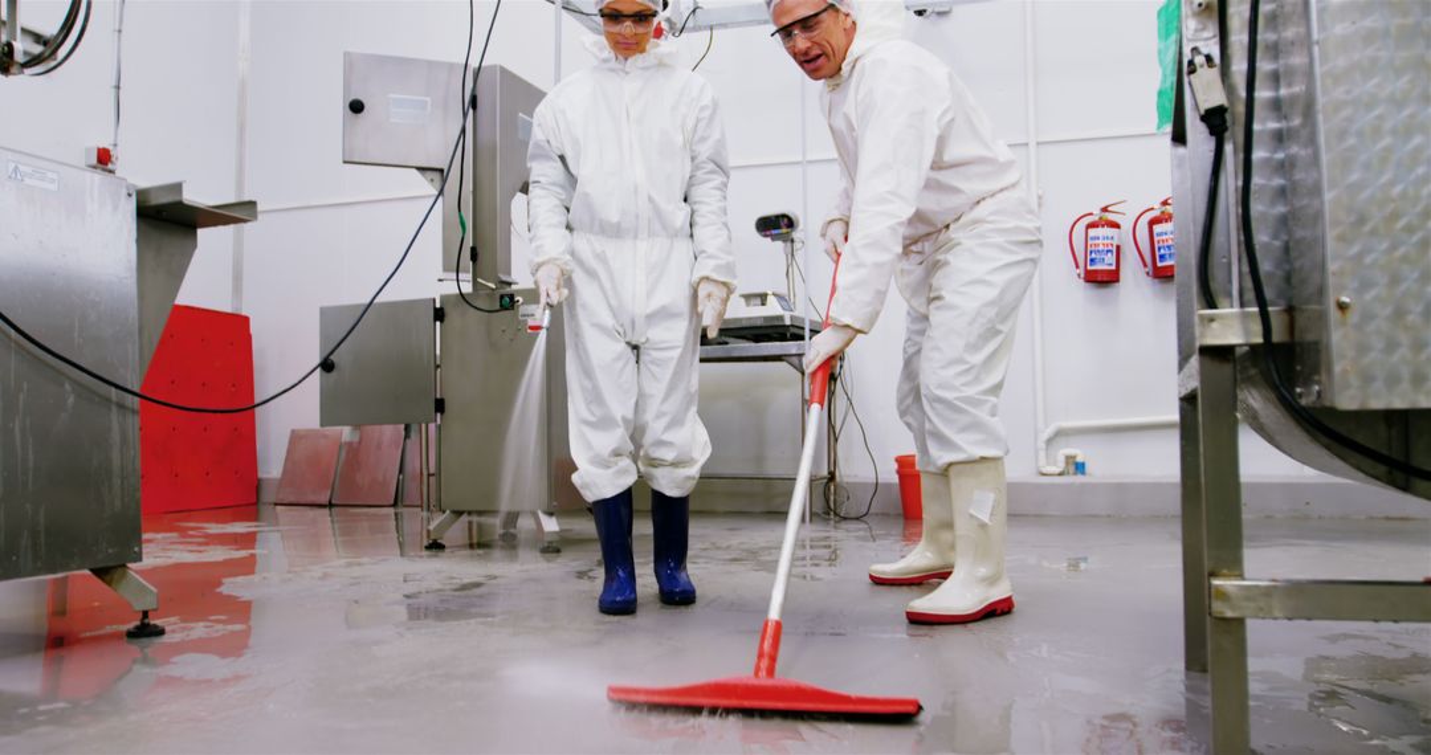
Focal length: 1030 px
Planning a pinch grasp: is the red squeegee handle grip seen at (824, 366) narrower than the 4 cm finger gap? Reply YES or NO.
YES

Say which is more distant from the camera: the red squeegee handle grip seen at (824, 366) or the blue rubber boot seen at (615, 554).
the blue rubber boot

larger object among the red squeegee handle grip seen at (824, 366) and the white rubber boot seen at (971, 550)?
the white rubber boot

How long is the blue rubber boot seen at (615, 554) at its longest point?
34 cm

